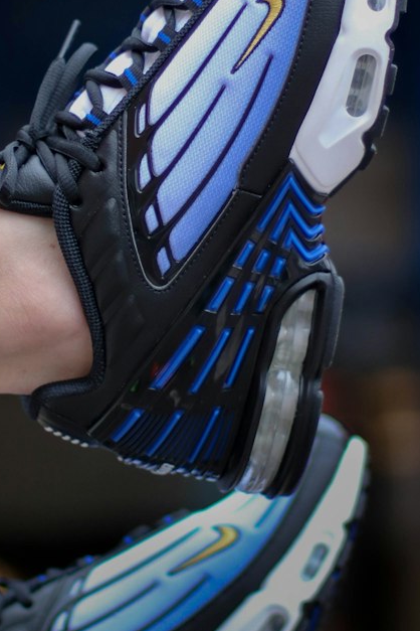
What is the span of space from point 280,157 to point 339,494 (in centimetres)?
37

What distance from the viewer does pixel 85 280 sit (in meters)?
0.95

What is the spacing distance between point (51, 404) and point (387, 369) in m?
2.64

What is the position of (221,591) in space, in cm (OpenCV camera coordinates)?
(1, 24, 121)

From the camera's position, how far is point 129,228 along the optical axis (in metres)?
0.96

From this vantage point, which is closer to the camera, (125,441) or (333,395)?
(125,441)

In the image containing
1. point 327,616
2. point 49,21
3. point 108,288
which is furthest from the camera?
point 49,21

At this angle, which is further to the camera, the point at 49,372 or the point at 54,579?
the point at 54,579

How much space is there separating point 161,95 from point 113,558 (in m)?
0.48

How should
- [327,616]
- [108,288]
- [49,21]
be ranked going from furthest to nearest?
1. [49,21]
2. [327,616]
3. [108,288]

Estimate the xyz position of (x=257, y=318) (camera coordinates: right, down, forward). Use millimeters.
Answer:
(35, 2, 989)

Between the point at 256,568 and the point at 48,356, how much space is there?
36 centimetres

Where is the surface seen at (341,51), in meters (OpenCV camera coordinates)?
(0.10, -0.20, 0.97)

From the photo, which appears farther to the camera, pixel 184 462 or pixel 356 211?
pixel 356 211

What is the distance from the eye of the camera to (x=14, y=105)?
3.31 metres

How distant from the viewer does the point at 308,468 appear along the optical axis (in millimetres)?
1224

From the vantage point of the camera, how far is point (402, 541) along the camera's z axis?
3467 millimetres

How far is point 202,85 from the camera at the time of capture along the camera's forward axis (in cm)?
99

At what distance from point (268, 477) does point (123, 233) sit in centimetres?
23

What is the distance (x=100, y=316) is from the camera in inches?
37.4

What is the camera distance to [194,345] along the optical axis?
97cm

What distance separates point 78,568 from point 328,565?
24cm

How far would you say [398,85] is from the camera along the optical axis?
11.6 feet
